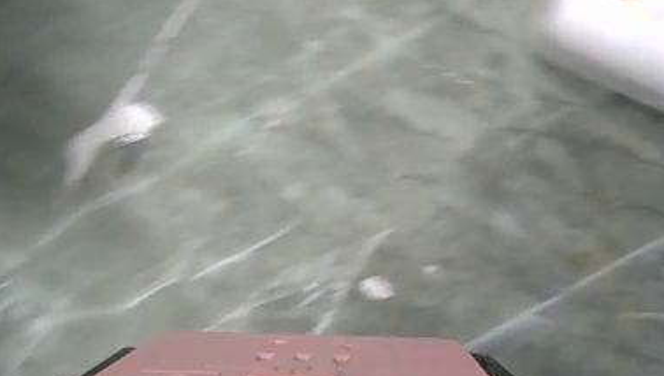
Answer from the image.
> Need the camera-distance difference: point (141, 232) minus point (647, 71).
About 7.7 centimeters.
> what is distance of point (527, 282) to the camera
Roughly 19.9 centimeters.
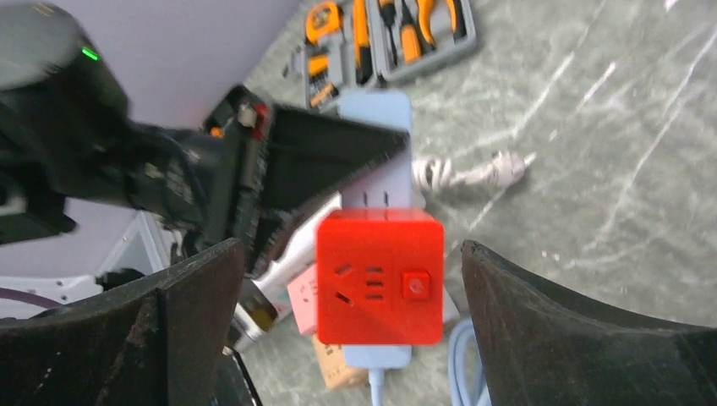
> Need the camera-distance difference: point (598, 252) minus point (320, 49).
About -24.6 centimeters.
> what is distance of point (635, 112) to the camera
Roughly 32.7 centimeters.
